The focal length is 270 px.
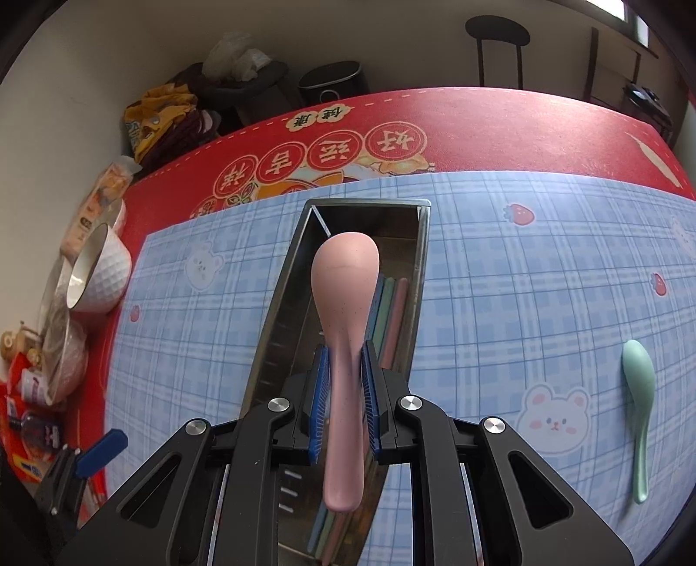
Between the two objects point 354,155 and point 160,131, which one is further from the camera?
point 160,131

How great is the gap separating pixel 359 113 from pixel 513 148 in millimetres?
208

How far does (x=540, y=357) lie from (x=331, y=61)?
1123 millimetres

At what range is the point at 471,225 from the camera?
203mm

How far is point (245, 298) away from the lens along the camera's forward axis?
236 millimetres

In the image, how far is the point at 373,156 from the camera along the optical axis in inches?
10.55

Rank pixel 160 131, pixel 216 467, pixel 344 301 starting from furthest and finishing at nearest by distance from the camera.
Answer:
pixel 160 131 > pixel 344 301 > pixel 216 467

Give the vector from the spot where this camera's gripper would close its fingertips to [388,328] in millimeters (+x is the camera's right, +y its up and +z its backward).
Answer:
(30, 10, -54)

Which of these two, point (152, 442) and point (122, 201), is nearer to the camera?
point (152, 442)

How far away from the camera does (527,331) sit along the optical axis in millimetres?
158

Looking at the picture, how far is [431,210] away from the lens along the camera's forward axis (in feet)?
0.719

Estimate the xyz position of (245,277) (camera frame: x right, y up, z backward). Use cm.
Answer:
(-9.3, 1.1, -24.6)

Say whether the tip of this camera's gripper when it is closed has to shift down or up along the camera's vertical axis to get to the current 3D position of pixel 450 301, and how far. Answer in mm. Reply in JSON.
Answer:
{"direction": "up", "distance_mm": 27}

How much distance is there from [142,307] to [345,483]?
0.335 m

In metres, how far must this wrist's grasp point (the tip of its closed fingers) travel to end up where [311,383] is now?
0.041

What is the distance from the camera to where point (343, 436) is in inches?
4.02

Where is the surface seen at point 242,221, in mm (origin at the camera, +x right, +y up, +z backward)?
(-113, 76, -281)

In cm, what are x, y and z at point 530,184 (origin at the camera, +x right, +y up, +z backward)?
(18.3, 10.3, -20.1)

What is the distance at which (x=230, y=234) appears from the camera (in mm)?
279

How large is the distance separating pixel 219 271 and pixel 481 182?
27.7cm

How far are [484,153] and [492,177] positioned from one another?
4.1 cm

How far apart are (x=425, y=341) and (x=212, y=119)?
809mm

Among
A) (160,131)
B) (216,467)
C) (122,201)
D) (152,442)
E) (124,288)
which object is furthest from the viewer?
(160,131)

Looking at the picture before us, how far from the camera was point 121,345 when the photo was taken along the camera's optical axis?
0.271 meters

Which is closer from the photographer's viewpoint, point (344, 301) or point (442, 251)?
point (344, 301)

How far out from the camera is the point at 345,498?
0.083m

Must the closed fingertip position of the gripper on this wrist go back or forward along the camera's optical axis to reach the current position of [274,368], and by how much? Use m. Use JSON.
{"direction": "forward", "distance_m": 0.045}
